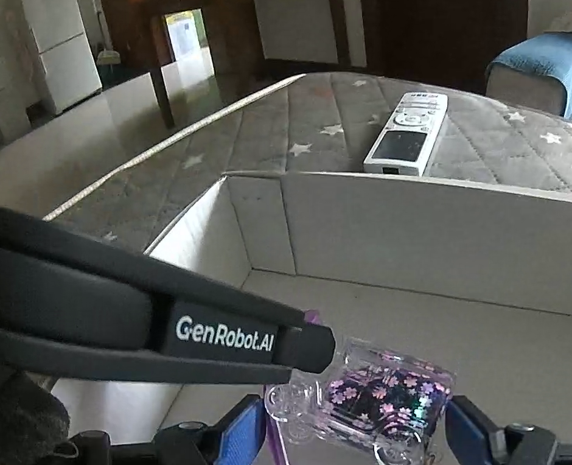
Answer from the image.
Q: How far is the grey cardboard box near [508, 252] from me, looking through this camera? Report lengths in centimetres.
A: 18.4 cm
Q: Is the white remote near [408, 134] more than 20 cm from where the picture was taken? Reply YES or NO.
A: YES
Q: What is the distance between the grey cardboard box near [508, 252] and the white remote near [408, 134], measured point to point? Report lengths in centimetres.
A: 19.3 cm
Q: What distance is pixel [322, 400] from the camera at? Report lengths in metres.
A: 0.120 m
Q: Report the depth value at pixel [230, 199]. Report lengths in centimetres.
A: 23.2 cm
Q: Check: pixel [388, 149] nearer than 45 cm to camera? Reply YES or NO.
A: YES
